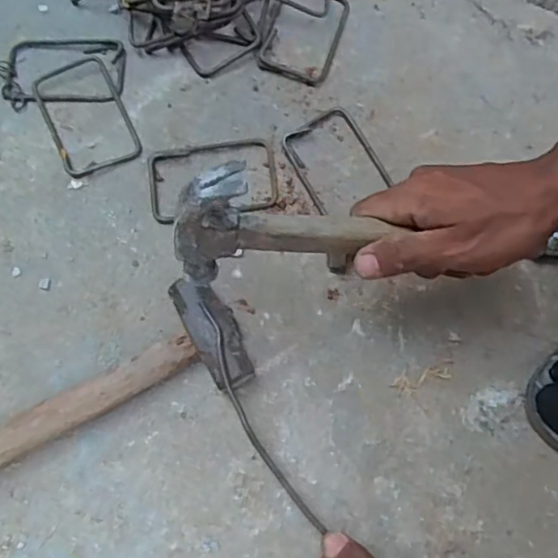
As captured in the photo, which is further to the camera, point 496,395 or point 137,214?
point 137,214

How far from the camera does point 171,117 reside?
55.1cm

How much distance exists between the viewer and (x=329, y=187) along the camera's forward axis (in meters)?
0.540

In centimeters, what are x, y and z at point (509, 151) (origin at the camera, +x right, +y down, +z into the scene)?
(21.4, -11.9, 54.4)

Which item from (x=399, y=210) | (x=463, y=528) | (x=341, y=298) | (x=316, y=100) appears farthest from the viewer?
(x=316, y=100)

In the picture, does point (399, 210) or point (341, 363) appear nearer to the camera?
point (399, 210)

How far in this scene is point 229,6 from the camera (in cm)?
53.6

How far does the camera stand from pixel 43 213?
52.4cm

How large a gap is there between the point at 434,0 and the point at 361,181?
22.3 centimetres

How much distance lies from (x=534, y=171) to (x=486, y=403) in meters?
0.201

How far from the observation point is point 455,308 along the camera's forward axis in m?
0.495

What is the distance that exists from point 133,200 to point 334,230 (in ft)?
0.735

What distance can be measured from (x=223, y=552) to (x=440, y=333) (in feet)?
0.801

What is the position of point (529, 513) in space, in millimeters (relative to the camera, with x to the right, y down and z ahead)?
(191, 179, 445)

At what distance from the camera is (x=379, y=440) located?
1.517ft

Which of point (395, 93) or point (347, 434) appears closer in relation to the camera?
point (347, 434)

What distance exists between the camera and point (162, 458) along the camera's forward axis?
18.15 inches

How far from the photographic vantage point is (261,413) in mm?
472

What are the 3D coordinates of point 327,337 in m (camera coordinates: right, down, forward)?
(0.040, 0.049, 0.491)

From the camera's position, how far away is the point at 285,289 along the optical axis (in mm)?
508

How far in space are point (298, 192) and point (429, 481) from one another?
271 mm

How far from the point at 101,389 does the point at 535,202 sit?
333mm

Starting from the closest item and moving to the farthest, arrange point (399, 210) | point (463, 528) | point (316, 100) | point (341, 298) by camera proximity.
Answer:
point (399, 210) → point (463, 528) → point (341, 298) → point (316, 100)
